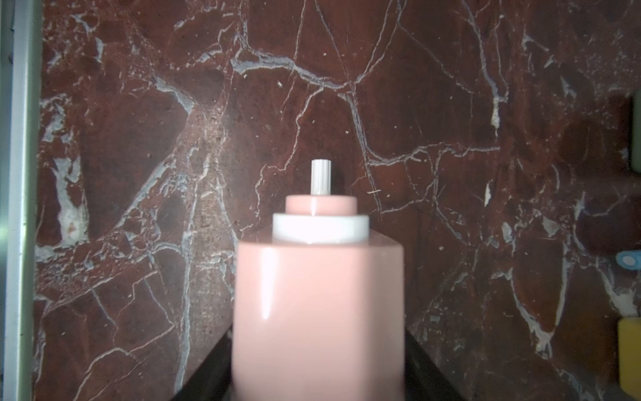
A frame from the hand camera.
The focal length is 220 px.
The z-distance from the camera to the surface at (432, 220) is 154 mm.
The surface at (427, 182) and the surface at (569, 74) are 128 mm apart.
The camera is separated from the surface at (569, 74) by 161 mm.
